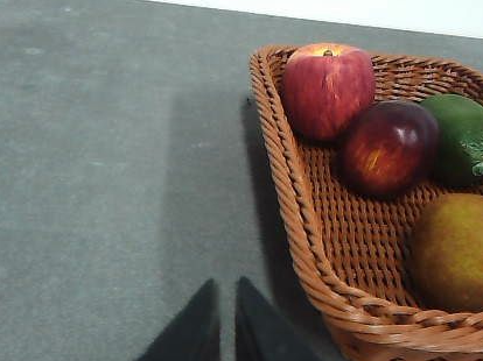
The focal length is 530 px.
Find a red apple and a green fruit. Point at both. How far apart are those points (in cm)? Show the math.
Red apple: pixel (329, 78), depth ≈ 36.9 cm
Green fruit: pixel (471, 142), depth ≈ 35.0 cm
Gap in the image plane ≈ 10.0 cm
Depth gap = 36.9 − 35.0 = 1.9 cm
Total distance = √(gap in the image plane² + depth gap²) = √(10.0² + 1.9²) = 10.2 cm
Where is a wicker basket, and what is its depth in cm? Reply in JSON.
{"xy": [348, 236], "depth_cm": 31.8}
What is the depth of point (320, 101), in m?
0.373
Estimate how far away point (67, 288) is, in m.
0.269
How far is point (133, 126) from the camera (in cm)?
41.9
